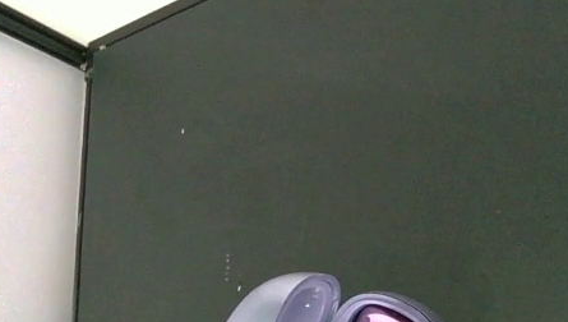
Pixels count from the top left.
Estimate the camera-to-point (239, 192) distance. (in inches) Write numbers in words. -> Twenty-five inches
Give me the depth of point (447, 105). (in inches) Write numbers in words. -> Twenty-one inches
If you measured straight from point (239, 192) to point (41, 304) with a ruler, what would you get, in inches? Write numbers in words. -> Fourteen inches
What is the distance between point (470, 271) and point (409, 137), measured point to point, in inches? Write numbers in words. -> Six inches
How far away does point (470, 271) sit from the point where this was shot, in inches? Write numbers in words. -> Nineteen inches
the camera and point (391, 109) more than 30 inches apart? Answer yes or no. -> No
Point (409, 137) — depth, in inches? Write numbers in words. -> Twenty-two inches
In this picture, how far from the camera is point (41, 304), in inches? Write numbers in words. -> Thirty inches
